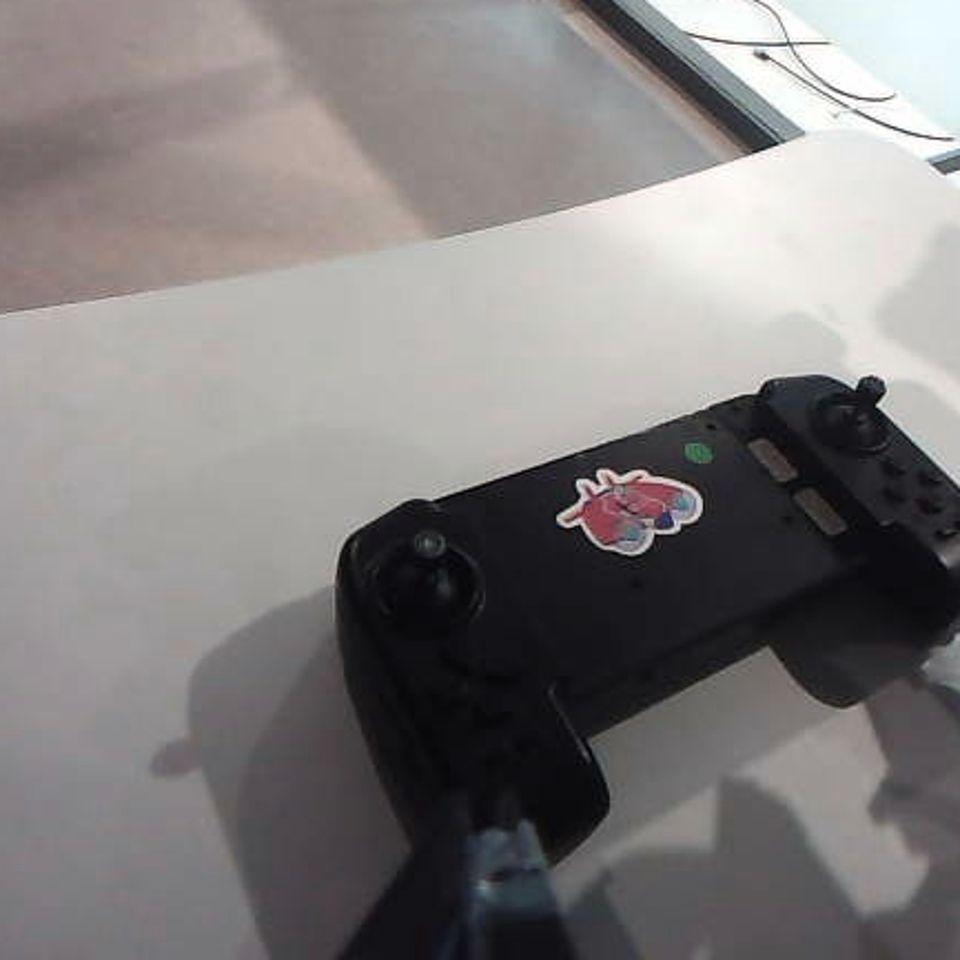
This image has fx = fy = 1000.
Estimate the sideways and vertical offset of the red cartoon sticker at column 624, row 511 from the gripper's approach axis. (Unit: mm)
right 23 millimetres, down 104 millimetres
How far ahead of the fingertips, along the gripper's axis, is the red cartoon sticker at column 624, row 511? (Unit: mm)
212 millimetres
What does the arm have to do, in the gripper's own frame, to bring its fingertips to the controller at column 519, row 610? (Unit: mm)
left 8 millimetres, down 104 millimetres, forward 161 millimetres
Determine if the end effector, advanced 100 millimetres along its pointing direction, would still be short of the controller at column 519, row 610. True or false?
true
